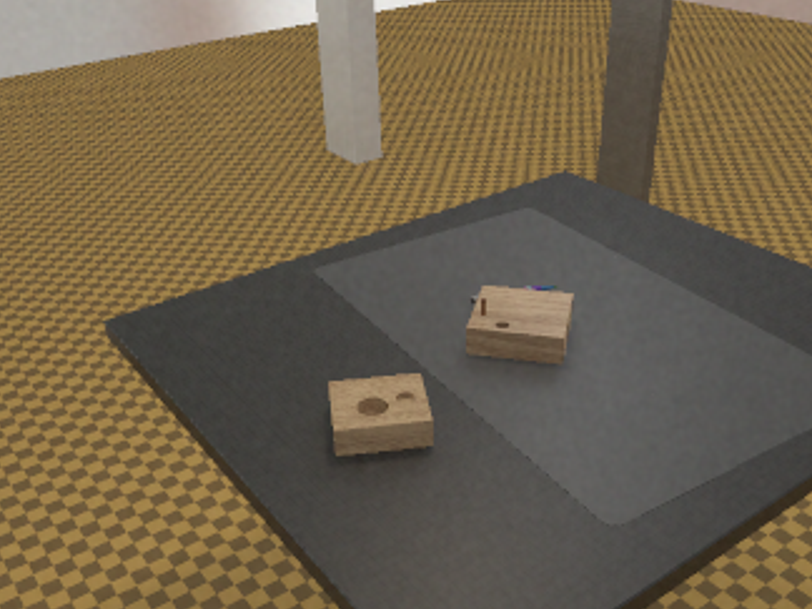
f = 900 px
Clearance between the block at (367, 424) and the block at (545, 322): 4 inches
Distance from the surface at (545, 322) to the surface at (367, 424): 11 inches
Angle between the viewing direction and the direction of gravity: 61°
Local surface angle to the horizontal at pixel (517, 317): 1°
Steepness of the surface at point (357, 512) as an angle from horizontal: 0°
